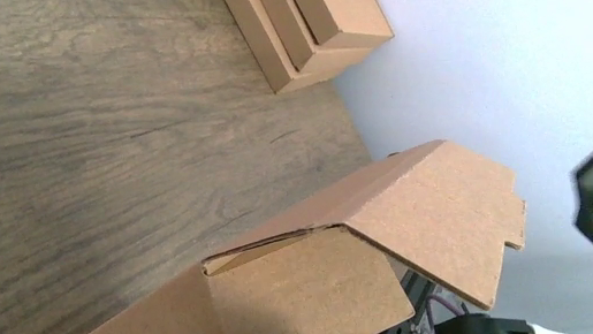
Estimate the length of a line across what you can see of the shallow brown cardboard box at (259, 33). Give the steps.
Physical span: about 15.1 cm
Edge pixels: (228, 5), (313, 83)
Span in pixels = sqrt((313 - 228)^2 + (83 - 5)^2) = 115 px
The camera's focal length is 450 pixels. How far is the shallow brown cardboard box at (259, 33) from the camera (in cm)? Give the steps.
Depth = focal length * physical span / span in pixels = 450 * 15.1 / 115 = 59.1 cm
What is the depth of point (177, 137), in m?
0.414
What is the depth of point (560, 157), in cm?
62.2
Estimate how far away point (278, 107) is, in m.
0.558
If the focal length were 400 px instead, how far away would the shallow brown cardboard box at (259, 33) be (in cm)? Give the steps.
Depth = focal length * physical span / span in pixels = 400 * 15.1 / 115 = 52.5 cm
